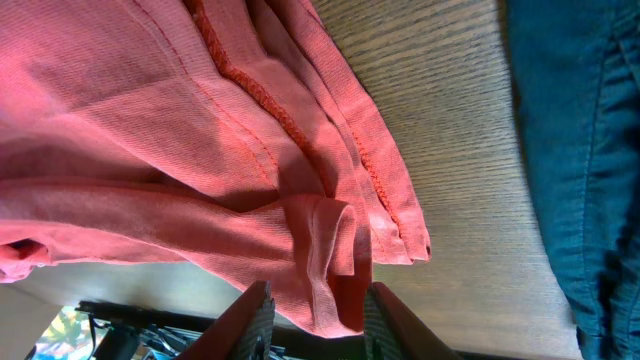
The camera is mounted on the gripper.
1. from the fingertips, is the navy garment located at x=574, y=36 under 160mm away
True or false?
True
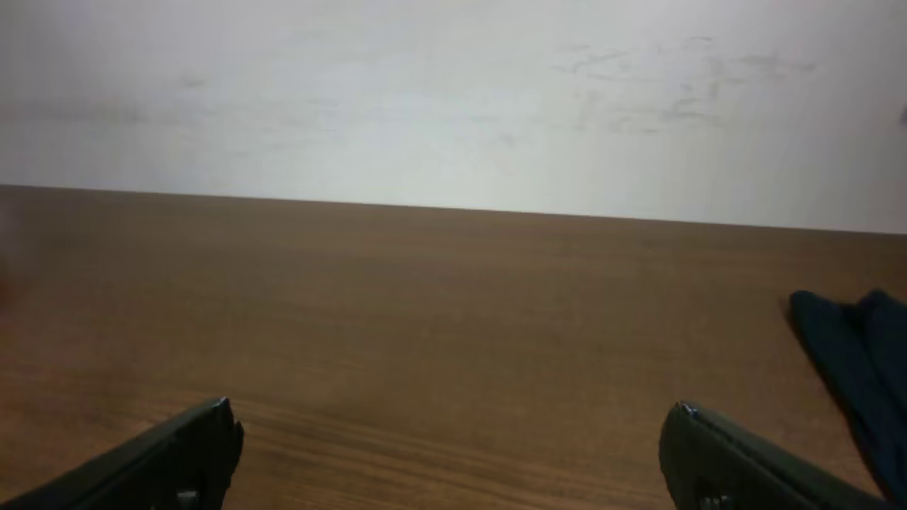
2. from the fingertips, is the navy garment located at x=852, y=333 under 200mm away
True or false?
False
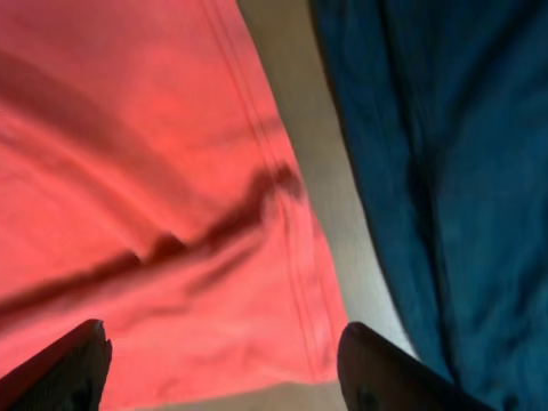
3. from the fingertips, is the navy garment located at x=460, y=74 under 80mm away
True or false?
False
